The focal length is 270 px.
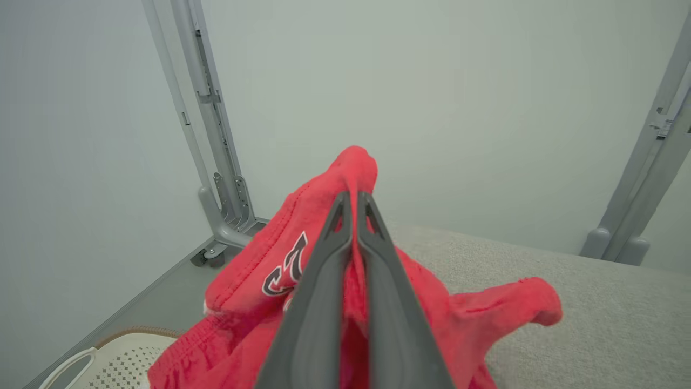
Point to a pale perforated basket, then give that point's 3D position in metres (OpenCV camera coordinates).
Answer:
(107,362), at (-0.469, 0.351, 0.486)

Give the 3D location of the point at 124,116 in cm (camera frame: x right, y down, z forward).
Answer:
(-48.0, -14.8, 55.5)

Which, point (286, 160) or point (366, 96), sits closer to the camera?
point (366, 96)

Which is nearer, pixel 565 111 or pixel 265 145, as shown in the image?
pixel 565 111

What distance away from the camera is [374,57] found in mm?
565

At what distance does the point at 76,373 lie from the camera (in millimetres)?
470

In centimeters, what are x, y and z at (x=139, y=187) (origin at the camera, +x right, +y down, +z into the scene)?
(-48.8, 0.7, 60.9)

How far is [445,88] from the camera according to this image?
0.541 metres

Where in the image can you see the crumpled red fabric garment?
(302,243)

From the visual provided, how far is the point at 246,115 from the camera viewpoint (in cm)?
76.7

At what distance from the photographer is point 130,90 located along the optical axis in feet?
1.826

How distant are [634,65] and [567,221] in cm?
31.7

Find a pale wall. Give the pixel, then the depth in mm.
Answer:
(485,107), 529 mm

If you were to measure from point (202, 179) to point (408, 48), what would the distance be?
2.162 feet

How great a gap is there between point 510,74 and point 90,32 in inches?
31.36

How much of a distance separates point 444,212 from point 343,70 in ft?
1.393

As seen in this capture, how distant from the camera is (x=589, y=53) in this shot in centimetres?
42.9

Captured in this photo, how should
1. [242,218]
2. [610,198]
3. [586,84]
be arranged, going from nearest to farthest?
[586,84] → [610,198] → [242,218]

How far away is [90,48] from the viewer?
0.474m

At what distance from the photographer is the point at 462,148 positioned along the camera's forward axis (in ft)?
1.907
